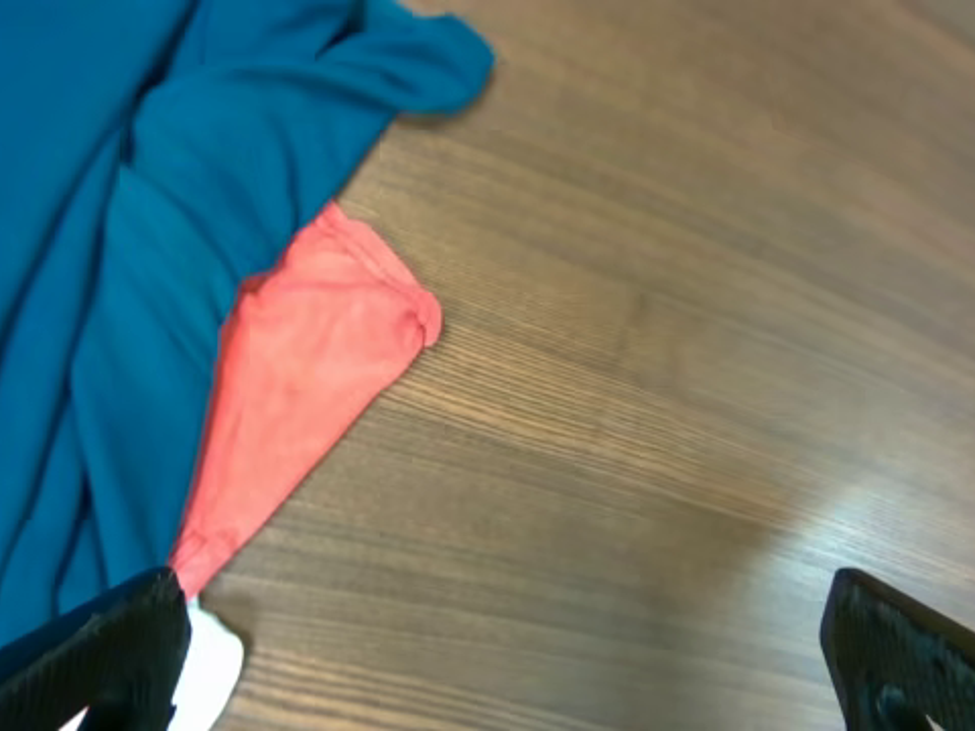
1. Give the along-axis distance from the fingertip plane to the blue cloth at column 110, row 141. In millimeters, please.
around 188 millimeters
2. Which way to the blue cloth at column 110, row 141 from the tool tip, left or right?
left
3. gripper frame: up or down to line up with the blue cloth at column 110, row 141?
up
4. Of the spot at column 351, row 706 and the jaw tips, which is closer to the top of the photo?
the jaw tips
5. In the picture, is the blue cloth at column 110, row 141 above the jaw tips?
yes
